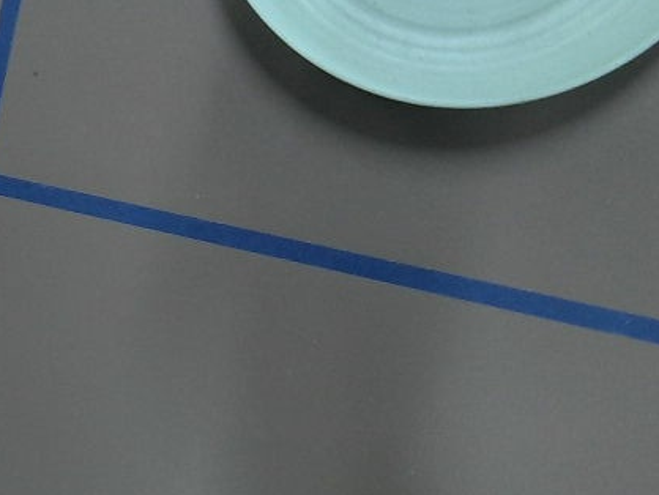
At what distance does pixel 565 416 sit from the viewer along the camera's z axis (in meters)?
0.333

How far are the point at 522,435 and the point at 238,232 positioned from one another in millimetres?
157

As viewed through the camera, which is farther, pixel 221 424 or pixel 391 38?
pixel 221 424

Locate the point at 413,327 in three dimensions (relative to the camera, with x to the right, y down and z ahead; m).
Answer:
(0.038, 0.036, 0.337)

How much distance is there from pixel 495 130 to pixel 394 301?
8.9 cm

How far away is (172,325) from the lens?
34.6 centimetres

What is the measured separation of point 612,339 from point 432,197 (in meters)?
0.098

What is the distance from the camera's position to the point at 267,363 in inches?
13.49

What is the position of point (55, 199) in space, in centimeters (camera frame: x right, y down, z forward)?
(-13.5, -2.4, 34.9)

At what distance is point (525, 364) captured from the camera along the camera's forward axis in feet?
1.094

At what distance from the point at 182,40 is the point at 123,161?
0.214 ft

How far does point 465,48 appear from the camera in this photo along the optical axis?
32.1cm

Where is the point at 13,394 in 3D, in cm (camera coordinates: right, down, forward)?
(-15.8, 7.4, 35.3)

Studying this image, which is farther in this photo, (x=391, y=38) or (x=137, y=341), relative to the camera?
(x=137, y=341)

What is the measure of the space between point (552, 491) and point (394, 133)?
0.173 m

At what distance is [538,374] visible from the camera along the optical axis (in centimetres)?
33.3

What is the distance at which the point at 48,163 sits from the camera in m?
0.349

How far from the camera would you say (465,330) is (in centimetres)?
33.5

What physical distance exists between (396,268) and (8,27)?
22.6 centimetres

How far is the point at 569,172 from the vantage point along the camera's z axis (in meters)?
0.330
